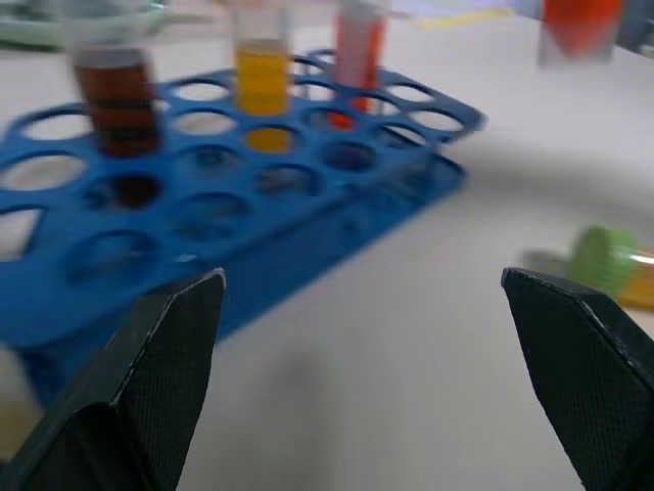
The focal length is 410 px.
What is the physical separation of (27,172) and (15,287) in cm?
9.4

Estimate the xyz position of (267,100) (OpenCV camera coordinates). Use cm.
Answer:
(-3.0, -7.3, 19.9)

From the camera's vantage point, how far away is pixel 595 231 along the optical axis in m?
0.18

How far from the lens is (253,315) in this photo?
16.5 cm

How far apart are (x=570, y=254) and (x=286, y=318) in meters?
0.14

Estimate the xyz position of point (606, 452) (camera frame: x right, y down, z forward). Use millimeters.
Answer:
(45, 33, 64)

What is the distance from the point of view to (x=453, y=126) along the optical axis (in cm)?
27.8

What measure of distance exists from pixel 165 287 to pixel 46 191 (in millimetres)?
100

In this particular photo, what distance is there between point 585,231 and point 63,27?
22.8cm

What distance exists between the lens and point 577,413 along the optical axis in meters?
0.07

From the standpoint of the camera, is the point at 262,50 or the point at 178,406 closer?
the point at 178,406

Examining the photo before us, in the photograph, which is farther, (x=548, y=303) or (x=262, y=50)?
(x=262, y=50)

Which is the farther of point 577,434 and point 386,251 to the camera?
point 386,251

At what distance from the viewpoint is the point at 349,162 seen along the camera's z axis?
19.3 centimetres

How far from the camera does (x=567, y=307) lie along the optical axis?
75 millimetres

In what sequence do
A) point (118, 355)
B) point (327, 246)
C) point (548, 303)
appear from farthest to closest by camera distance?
point (327, 246) > point (548, 303) > point (118, 355)

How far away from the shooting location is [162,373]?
6.6cm

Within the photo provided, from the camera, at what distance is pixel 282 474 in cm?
12.1

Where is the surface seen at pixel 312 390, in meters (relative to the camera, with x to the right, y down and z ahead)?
(-0.005, 0.050, 0.143)

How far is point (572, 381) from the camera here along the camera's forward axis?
0.07 meters

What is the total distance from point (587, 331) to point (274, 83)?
0.17 meters

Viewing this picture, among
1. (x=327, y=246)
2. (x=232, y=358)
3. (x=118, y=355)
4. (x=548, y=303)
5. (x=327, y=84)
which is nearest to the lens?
(x=118, y=355)
